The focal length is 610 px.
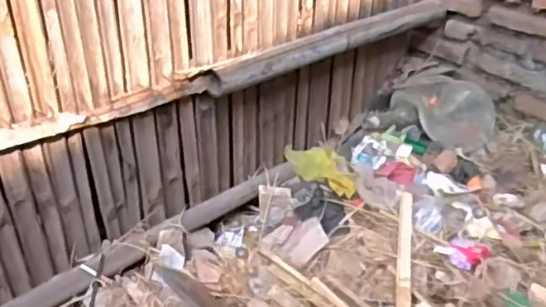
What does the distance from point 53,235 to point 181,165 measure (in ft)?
0.93

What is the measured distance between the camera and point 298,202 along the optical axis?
4.395 ft

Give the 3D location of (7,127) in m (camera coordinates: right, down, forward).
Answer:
(-0.409, -0.039, 0.899)

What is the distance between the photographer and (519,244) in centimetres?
124.3

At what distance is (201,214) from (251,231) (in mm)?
110

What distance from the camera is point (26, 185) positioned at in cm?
96.2

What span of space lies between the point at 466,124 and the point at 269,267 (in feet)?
2.14

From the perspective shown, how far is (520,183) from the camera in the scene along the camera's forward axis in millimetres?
1384

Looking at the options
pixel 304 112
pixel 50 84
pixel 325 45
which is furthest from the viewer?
pixel 304 112

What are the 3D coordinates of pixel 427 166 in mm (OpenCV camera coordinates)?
(348, 29, 1432)

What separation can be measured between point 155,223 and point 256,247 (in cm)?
20.7

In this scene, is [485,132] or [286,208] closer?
[286,208]

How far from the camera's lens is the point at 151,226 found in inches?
45.56

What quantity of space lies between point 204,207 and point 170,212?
0.263 ft

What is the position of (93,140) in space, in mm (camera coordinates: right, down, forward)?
(-310, -23, 1021)

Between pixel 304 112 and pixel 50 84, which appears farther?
pixel 304 112

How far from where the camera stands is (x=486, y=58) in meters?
1.59

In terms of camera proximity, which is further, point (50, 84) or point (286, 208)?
point (286, 208)

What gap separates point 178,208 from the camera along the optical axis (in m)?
1.21

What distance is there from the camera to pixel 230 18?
1155 mm

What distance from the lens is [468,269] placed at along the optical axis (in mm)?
1147

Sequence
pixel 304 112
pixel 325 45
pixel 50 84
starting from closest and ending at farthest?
pixel 50 84, pixel 325 45, pixel 304 112

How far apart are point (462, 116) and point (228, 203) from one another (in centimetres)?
62.6
